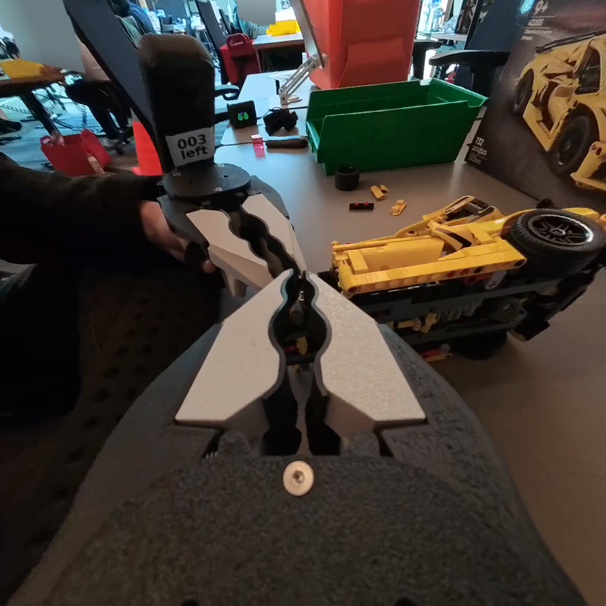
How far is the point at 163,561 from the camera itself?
0.131 feet

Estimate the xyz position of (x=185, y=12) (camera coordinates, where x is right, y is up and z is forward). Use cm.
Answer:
(-189.6, 467.7, 408.8)

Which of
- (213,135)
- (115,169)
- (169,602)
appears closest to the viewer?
(169,602)

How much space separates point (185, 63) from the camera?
0.161 metres

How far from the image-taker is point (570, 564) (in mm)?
146

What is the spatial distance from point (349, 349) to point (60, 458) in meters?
0.232

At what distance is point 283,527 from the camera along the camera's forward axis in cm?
4.3

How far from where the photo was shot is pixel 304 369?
22.4cm

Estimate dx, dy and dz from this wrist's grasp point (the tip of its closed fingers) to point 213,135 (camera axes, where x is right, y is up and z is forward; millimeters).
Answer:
(-76, 128, 66)

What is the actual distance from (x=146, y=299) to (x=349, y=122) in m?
0.423

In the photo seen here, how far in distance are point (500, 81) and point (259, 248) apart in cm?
51.2

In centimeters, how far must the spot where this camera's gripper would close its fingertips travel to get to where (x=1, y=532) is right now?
37.4

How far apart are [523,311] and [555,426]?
0.295ft

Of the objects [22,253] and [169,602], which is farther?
[22,253]

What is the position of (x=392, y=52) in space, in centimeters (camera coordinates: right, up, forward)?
(29.0, 81.2, 82.4)

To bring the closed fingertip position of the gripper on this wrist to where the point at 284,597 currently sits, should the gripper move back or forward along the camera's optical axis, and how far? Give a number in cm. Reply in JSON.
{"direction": "back", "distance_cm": 11.5}

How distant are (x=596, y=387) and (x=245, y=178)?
34.3 cm

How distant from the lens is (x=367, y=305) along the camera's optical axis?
15.6 centimetres

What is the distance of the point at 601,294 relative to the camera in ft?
0.890

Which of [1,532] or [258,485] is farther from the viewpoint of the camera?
[1,532]

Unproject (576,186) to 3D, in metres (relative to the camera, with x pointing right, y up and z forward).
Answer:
(0.373, 0.159, 0.347)

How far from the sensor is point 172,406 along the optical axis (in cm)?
6.7

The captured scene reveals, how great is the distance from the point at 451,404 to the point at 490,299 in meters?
0.155

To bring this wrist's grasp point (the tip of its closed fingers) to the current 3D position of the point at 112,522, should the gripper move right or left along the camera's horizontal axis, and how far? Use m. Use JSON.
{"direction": "left", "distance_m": 0.032}

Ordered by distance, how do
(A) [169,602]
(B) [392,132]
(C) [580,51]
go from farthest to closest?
(B) [392,132]
(C) [580,51]
(A) [169,602]

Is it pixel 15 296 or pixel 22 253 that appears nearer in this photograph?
pixel 22 253

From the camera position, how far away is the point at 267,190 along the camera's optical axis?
224 mm
